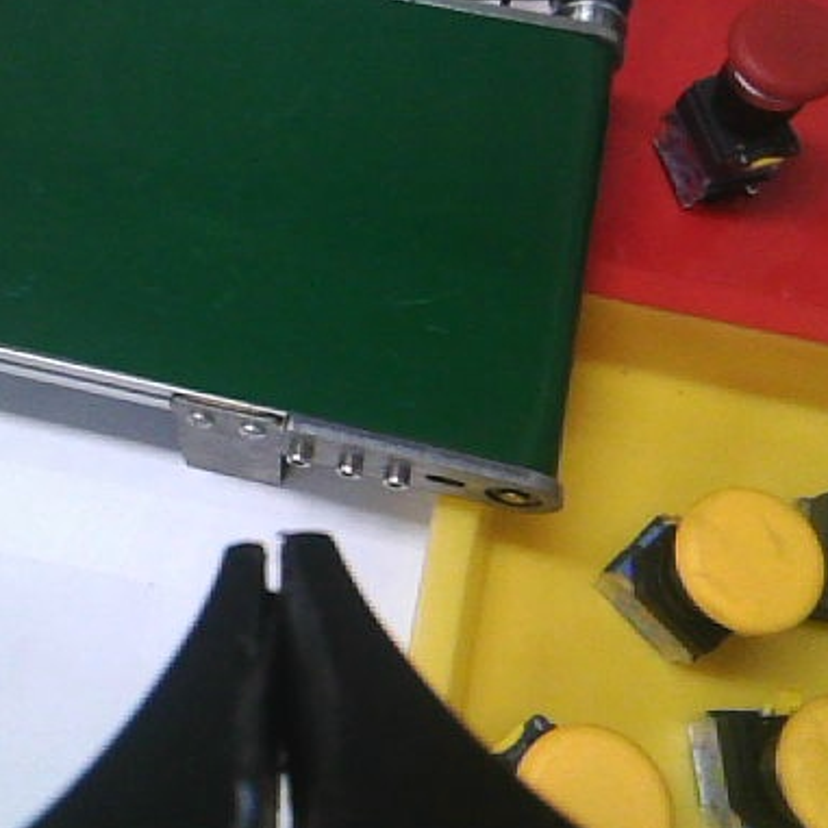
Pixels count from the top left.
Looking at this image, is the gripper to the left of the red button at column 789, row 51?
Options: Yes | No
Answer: Yes
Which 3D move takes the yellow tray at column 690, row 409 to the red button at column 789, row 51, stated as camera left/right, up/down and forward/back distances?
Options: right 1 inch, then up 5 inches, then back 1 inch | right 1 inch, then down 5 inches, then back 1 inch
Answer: right 1 inch, then up 5 inches, then back 1 inch
